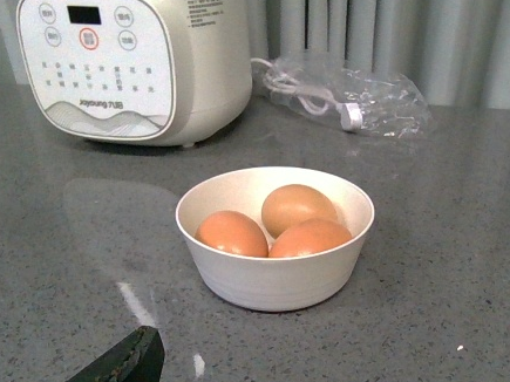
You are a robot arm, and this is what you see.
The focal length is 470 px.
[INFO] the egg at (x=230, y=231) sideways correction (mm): left by 52
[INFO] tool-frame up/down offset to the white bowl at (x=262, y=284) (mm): down by 77
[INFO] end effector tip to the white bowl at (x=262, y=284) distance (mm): 153
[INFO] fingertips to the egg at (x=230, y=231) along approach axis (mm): 160
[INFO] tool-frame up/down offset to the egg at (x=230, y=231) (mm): down by 63
